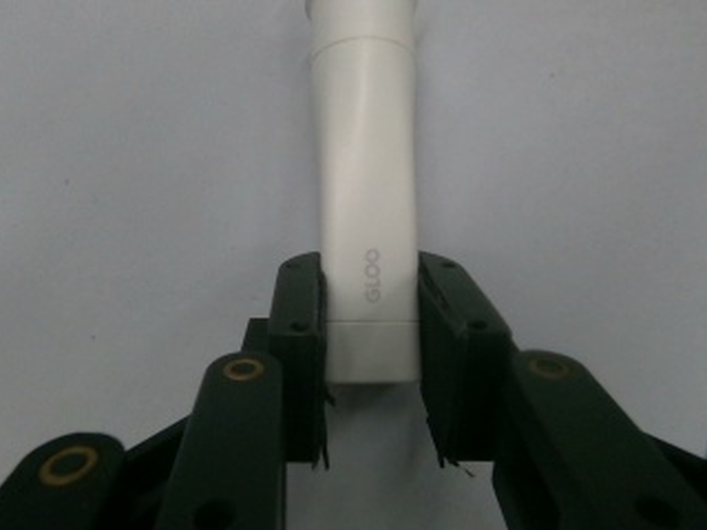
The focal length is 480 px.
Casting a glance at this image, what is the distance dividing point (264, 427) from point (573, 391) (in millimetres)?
41

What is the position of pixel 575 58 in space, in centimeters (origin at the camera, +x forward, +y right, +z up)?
(12.8, 5.7, 5.3)

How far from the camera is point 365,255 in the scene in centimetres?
8.2

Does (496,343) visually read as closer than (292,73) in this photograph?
Yes

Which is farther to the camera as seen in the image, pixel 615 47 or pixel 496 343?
pixel 615 47

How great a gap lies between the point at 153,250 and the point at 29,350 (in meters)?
0.04

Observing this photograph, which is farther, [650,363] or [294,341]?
[650,363]

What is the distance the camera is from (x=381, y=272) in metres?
0.08

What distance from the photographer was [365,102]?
86 mm

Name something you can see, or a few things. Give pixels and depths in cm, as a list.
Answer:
- glue stick [365, 237]: 8.3 cm

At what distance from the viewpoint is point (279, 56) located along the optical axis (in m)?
0.13

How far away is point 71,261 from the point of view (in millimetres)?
115

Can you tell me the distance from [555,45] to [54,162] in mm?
135

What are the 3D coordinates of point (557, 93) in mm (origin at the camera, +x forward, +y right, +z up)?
(126, 52, 43)

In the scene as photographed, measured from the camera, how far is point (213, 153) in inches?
4.76

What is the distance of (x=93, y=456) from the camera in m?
0.06

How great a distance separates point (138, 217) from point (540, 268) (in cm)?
9.9

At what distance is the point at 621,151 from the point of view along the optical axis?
4.84 inches
